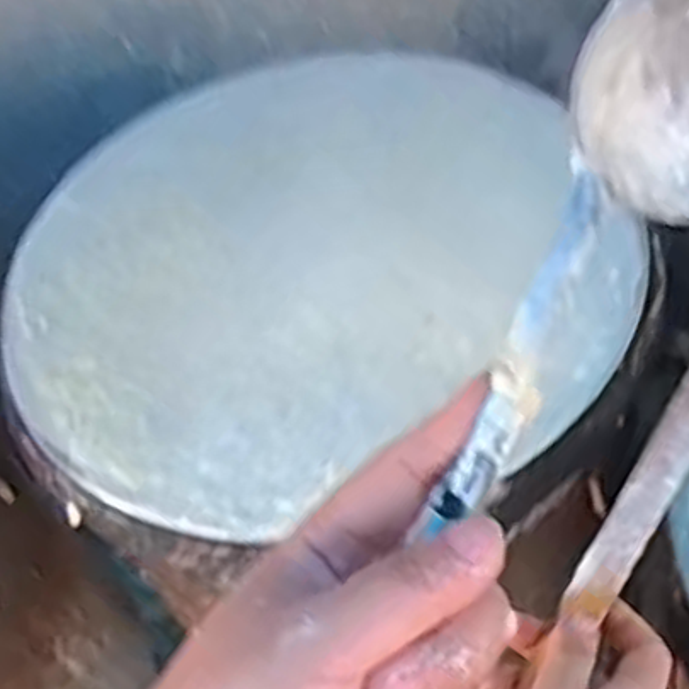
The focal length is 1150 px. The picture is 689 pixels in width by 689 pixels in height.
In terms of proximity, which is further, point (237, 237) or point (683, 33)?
point (237, 237)

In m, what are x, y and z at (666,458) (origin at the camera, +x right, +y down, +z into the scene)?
(0.163, 0.058, 0.567)

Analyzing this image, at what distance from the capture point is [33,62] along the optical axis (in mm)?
1037

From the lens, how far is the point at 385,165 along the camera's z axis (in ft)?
2.23

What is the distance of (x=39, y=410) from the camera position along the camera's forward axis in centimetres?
65.9

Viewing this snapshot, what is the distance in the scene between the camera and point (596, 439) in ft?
1.98

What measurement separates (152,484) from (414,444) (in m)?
0.33

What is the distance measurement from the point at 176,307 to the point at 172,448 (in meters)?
0.09

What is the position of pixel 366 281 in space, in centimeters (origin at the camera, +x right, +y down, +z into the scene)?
(1.3, -3.4, 64.5)

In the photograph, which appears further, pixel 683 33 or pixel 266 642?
pixel 683 33

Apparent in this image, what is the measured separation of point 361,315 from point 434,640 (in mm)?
365

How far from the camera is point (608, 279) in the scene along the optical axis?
2.112 ft

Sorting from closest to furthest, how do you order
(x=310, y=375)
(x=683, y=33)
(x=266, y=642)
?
1. (x=266, y=642)
2. (x=683, y=33)
3. (x=310, y=375)

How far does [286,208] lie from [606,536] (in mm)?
269

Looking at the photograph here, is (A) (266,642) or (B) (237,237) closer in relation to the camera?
(A) (266,642)

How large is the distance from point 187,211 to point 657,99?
1.317 feet

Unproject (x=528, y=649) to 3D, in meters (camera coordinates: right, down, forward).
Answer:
(0.085, 0.141, 0.520)

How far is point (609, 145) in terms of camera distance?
35.3cm

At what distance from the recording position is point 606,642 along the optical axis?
0.51 meters

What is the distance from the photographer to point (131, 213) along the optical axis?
73.3 cm

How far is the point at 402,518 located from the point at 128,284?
420 millimetres

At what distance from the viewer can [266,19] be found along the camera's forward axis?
3.516ft

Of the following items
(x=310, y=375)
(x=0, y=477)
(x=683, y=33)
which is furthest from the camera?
(x=0, y=477)
